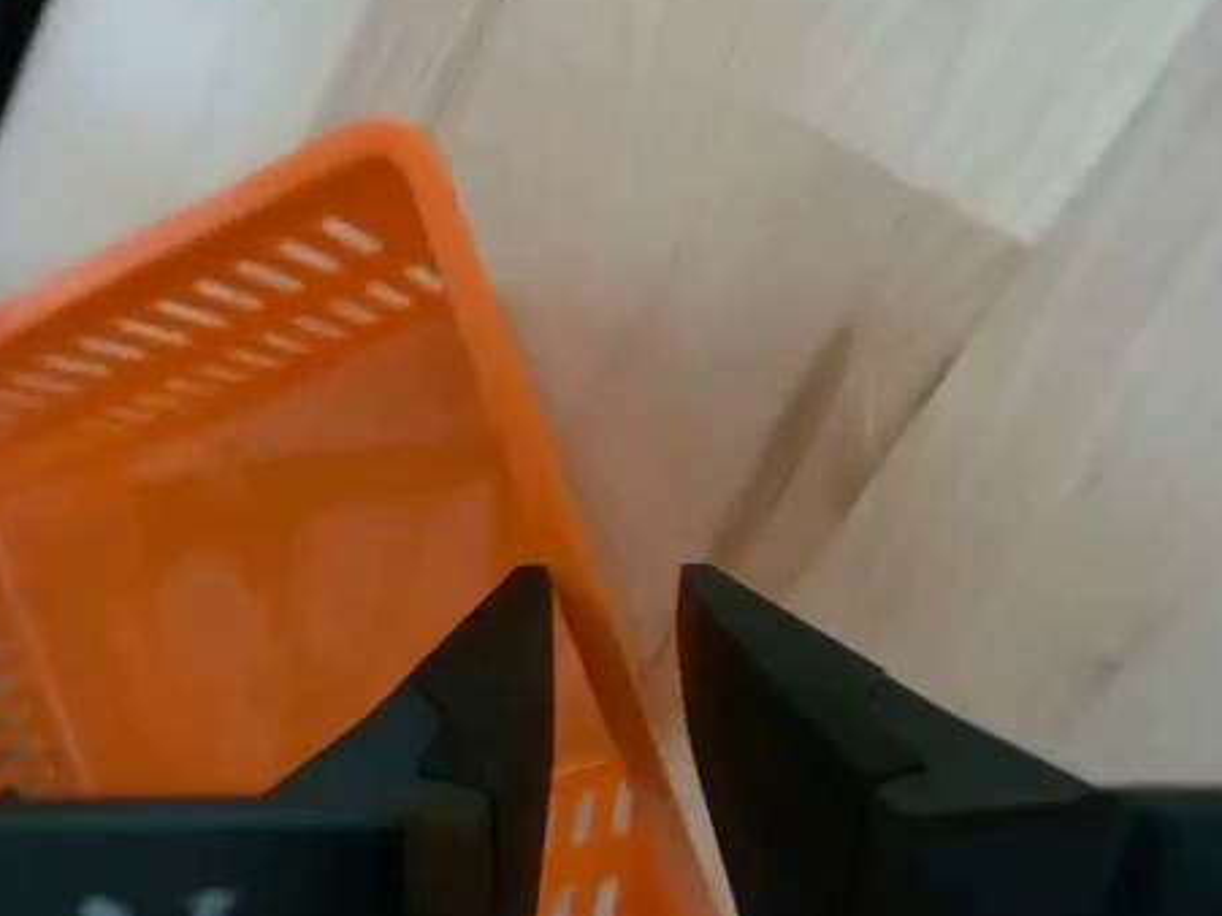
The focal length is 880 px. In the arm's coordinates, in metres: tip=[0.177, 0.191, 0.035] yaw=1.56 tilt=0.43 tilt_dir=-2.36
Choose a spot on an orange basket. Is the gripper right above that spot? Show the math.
Orange basket: pixel (71, 567)
Going straight down, the gripper lands at: (620, 616)
Gap right in the image: about -0.130 m
Gap up in the image: about -0.007 m (as if seen from straight overhead; perspective puts the point's pixel above the landing spot)
Image right, in the arm's axes = (cos(yaw), sin(yaw)) = (cos(1.56), sin(1.56)) = (0.011, 1.000)
Image up, in the arm's axes = (-sin(yaw), cos(yaw)) = (-1.000, 0.011)
Move = gap right * image right + gap up * image up = -0.130 * (0.011, 1.000) + (-0.007) * (-1.000, 0.011) = (0.006, -0.130) m
Goal = tip + move = (0.177, 0.191) + (0.006, -0.130) = (0.183, 0.061) m
Distance to move = sqrt(0.006^2 + (-0.130)^2) = 0.130 m
Lined up (within 0.02 m)? 0.130 >= 0.02, so no
